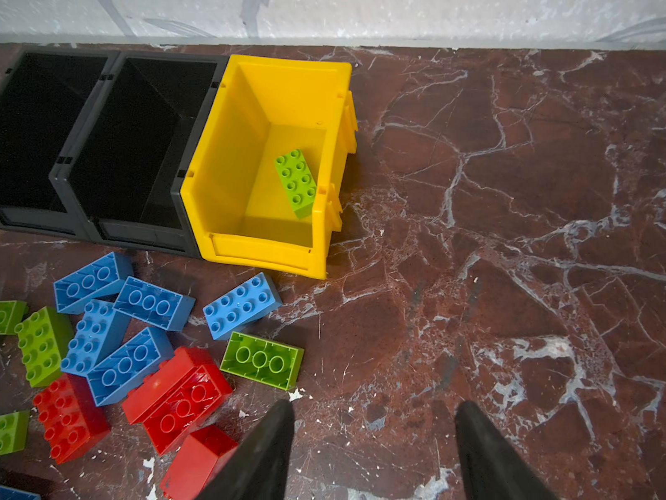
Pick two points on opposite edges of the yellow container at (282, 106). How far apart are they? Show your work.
True span ≈ 18.3 cm
Edge pixels: (253, 265), (286, 60)
Apparent span = √((286 − 253)² + (265 − 60)²) = 208 px
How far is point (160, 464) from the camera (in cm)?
25.1
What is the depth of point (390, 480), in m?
0.233
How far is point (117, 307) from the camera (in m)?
0.273
